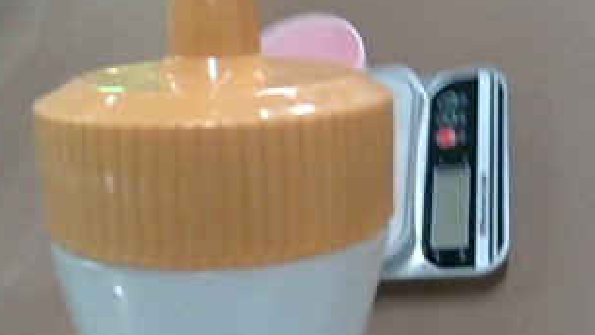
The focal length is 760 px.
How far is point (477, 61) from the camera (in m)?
0.524
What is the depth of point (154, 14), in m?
0.707
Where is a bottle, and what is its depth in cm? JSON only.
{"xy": [214, 176], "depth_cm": 8.2}
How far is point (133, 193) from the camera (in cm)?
8.4
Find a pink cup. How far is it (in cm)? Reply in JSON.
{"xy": [314, 36], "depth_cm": 42.5}
